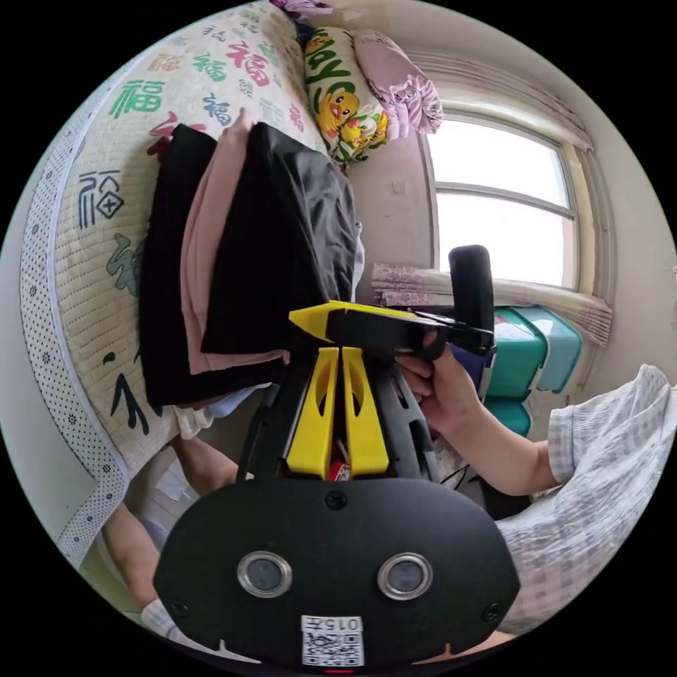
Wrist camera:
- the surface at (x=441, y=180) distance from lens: 111 centimetres
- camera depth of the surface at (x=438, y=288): 111 centimetres
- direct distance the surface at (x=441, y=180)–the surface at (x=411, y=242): 61 centimetres
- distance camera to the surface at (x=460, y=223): 119 centimetres
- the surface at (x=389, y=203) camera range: 124 centimetres
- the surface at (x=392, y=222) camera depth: 129 centimetres
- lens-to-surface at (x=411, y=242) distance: 134 centimetres
